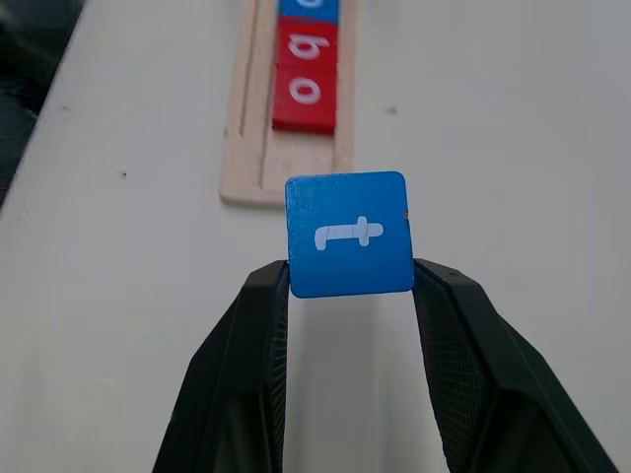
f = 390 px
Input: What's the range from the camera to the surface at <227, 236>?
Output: approx. 17.0 cm
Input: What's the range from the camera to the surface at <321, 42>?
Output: approx. 18.8 cm
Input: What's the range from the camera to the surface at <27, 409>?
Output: approx. 14.3 cm
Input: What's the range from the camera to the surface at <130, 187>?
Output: approx. 17.1 cm
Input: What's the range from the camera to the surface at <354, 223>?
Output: approx. 9.3 cm
